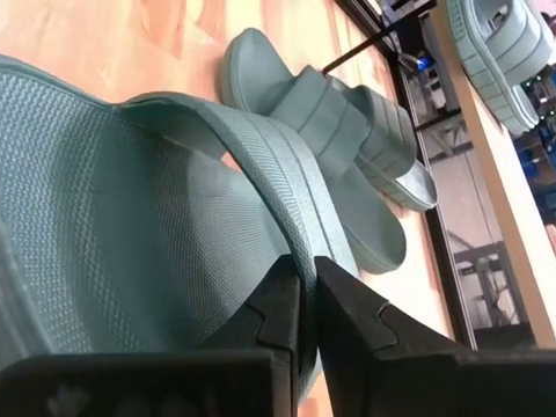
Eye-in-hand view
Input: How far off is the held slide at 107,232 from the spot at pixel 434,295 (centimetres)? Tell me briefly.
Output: Around 48.6 centimetres.
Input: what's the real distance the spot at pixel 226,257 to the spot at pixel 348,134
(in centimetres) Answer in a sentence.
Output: The distance is about 20.4 centimetres.
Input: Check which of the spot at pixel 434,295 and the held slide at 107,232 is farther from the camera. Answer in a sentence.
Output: The spot at pixel 434,295 is the farther one.
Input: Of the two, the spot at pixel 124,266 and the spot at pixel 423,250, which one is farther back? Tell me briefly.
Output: The spot at pixel 423,250.
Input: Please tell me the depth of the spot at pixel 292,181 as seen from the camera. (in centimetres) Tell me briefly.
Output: About 11.4 centimetres from the camera.
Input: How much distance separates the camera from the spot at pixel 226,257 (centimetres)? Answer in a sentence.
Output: The depth is 15.0 centimetres.
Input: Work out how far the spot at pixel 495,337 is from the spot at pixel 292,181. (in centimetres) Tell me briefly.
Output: Roughly 272.5 centimetres in a straight line.
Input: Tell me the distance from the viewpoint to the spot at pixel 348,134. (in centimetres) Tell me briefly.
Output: About 31.8 centimetres.
